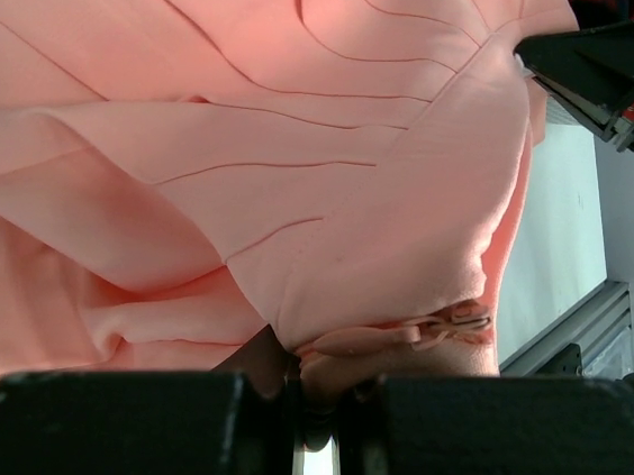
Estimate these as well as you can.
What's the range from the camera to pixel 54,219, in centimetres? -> About 19.4 cm.
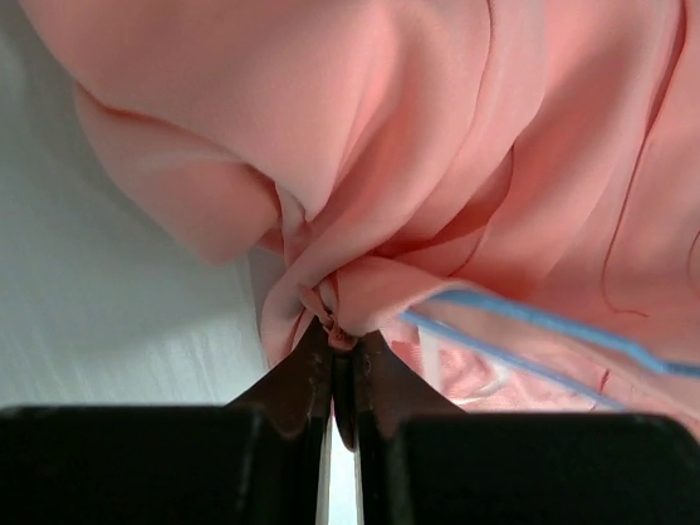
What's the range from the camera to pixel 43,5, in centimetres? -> About 8.5 cm.
